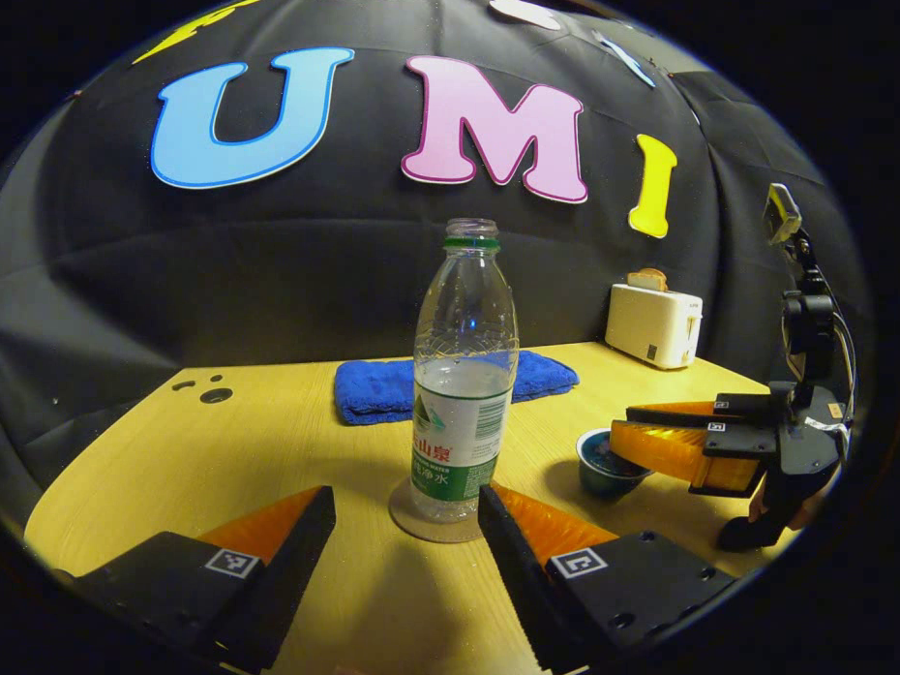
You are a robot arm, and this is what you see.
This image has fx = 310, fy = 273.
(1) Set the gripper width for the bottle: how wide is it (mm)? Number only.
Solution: 56
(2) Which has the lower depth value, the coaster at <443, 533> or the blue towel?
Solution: coaster
